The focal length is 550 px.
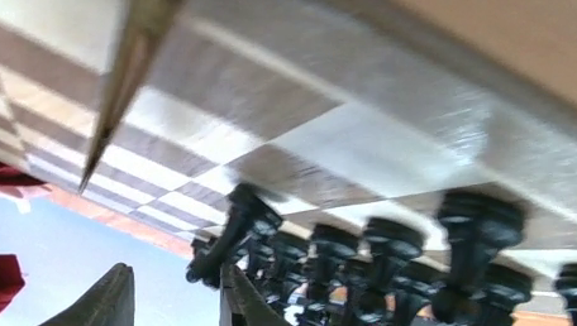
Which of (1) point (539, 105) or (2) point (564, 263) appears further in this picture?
(2) point (564, 263)

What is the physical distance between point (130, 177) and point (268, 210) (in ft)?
0.208

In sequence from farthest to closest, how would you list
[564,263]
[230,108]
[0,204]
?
1. [0,204]
2. [564,263]
3. [230,108]

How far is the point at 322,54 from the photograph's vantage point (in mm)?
74

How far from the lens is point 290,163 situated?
12.2 cm

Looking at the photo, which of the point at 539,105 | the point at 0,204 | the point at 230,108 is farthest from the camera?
the point at 0,204

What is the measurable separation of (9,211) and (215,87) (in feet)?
2.624

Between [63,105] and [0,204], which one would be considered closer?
[63,105]

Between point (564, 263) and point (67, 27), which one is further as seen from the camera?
point (564, 263)

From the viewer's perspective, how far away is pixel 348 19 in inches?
2.55

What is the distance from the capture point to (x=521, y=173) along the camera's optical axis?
0.089 m

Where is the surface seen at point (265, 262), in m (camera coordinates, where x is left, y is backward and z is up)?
(0.009, -0.209, -0.038)

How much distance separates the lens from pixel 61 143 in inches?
7.10

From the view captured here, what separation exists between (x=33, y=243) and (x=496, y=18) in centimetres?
83.8

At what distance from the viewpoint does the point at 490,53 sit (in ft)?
0.224

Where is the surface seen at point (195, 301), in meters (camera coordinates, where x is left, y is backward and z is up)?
(0.155, -0.881, -0.230)

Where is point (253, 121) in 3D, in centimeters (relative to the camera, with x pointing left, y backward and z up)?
(0.7, -10.4, 0.8)

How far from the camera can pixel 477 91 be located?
0.232ft

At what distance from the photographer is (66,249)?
0.802 meters

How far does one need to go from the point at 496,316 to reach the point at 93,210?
0.640m

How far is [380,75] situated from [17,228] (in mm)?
828

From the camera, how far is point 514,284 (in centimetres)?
14.1

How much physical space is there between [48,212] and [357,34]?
82.9 centimetres
